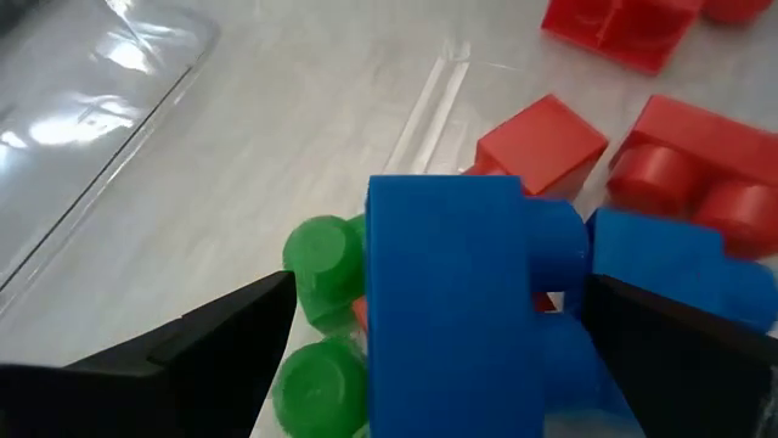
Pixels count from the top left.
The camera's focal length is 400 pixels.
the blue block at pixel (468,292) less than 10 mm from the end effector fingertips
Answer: No
